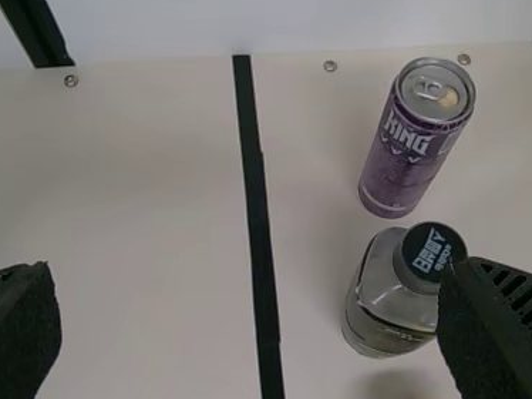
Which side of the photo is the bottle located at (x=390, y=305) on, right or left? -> Right
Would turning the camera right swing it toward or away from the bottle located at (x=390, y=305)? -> Toward
